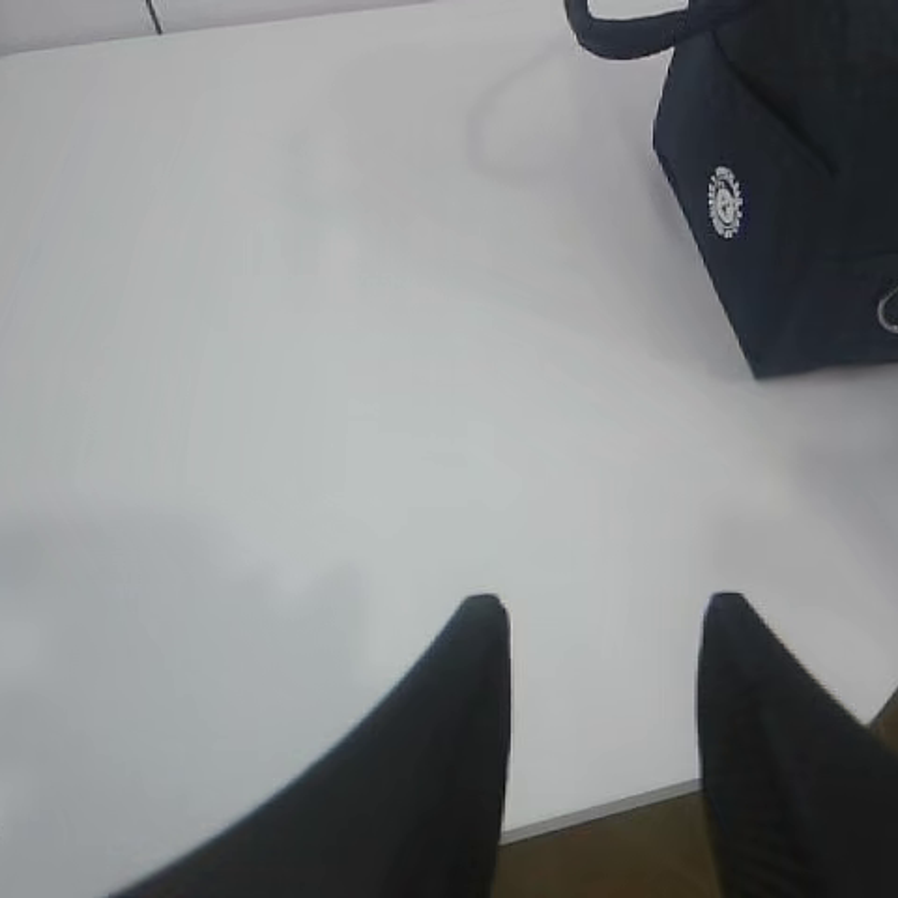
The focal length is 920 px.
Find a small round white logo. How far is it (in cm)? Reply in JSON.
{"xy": [728, 204], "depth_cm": 40.7}
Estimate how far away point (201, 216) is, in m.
0.477
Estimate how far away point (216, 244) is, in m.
0.465
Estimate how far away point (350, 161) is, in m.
0.505
